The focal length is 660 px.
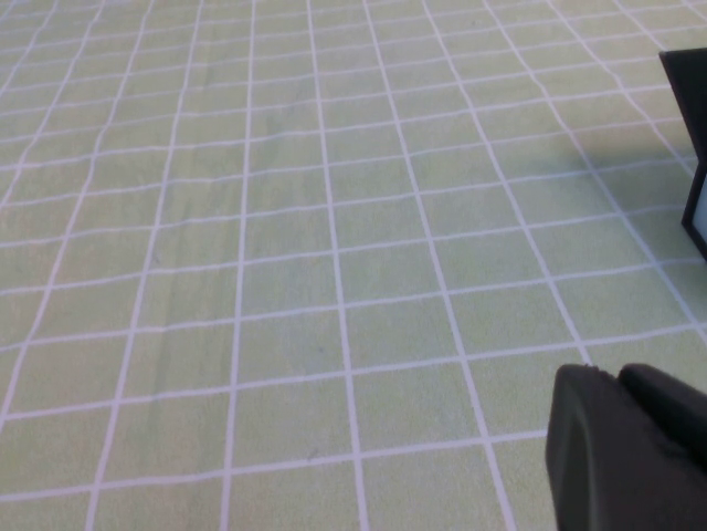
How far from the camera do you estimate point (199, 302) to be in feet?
1.083

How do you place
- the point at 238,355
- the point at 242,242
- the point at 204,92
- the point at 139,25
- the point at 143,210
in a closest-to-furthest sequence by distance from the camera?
the point at 238,355 → the point at 242,242 → the point at 143,210 → the point at 204,92 → the point at 139,25

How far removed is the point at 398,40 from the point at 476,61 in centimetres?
7.4

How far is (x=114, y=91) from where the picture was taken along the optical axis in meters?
0.512

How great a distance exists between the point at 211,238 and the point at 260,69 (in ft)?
0.660

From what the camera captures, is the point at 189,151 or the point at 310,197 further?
the point at 189,151

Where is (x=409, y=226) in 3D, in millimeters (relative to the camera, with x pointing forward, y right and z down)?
(355, 32, -26)

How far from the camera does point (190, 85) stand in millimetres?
506

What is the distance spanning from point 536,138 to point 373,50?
0.173m

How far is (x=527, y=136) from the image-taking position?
1.325ft

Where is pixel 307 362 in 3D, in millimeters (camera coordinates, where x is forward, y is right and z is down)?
(294, -18, 39)

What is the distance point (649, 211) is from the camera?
34.1 centimetres

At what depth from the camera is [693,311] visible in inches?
11.43

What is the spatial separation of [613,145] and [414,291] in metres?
0.161

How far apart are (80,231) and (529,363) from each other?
0.259 metres

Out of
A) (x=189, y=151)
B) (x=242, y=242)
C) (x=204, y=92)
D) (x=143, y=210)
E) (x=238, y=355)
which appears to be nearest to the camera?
(x=238, y=355)

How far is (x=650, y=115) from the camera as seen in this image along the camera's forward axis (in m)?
0.404

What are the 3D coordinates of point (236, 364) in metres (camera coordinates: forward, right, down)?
(0.298, -0.050, 0.040)

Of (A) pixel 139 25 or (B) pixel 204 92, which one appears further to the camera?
(A) pixel 139 25

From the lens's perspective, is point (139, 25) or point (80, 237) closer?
point (80, 237)

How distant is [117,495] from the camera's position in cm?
25.7

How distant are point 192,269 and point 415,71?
0.235m

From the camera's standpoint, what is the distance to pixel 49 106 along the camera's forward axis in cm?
50.5
